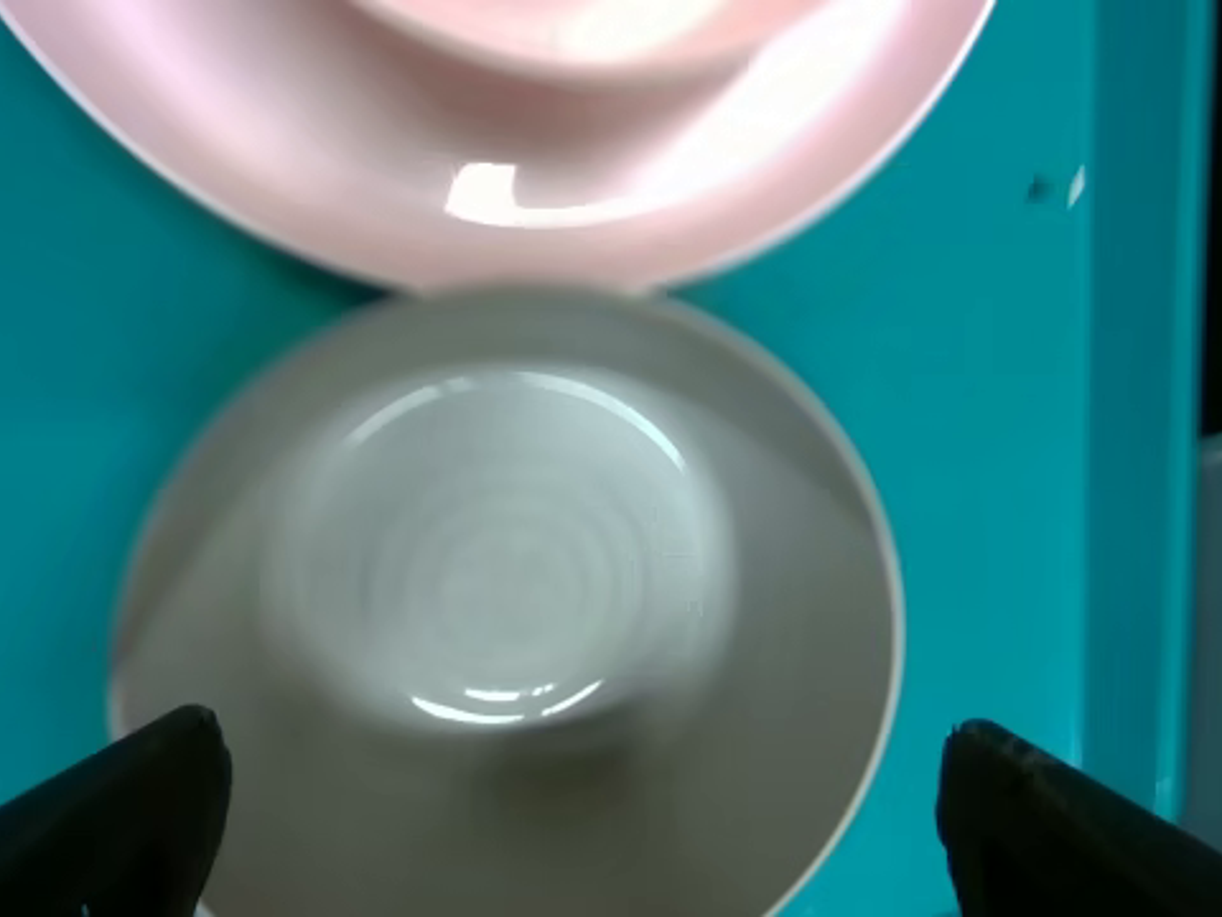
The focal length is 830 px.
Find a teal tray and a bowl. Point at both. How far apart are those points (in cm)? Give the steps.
Teal tray: at (29, 314), depth ≈ 14.7 cm
Bowl: at (515, 589), depth ≈ 16.9 cm
Gap across the image ≈ 10.0 cm
Depth gap = 16.9 - 14.7 = 2.2 cm
Straight-line distance = sqrt(gap across the image^2 + depth gap^2) = sqrt(10.0^2 + 2.2^2) = 10.2 cm
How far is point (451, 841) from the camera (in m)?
0.16
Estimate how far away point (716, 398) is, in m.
0.15
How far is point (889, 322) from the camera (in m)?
0.18
